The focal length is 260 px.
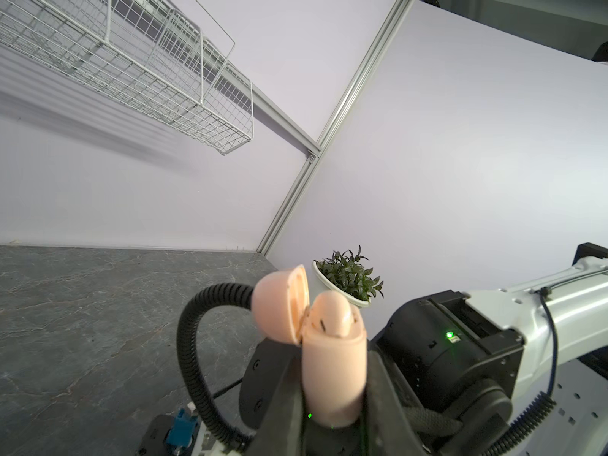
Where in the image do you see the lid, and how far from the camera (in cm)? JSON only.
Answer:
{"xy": [279, 304], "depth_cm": 8.2}

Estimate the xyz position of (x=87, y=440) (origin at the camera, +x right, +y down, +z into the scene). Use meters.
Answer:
(-0.201, 0.187, 0.264)

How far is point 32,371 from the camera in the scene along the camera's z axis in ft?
0.95

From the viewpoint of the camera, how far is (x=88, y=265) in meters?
0.45

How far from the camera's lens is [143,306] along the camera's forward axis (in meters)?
0.44

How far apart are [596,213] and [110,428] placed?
3.143ft

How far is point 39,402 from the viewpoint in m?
0.27

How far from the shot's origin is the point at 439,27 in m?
0.75

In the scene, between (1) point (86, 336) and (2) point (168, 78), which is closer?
(1) point (86, 336)

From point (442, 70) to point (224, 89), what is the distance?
2.106ft

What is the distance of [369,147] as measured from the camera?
0.82 metres

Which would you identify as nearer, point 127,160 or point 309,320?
point 309,320

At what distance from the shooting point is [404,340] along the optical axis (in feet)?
0.60

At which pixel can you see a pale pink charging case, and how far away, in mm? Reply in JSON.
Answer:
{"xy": [333, 367], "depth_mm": 71}

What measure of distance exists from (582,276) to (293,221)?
2.526ft

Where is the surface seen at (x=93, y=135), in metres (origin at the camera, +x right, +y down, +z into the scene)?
(-0.333, -0.138, 0.440)

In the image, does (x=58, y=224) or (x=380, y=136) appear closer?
(x=58, y=224)

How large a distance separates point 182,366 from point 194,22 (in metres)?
0.49

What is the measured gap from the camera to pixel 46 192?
1.412 ft
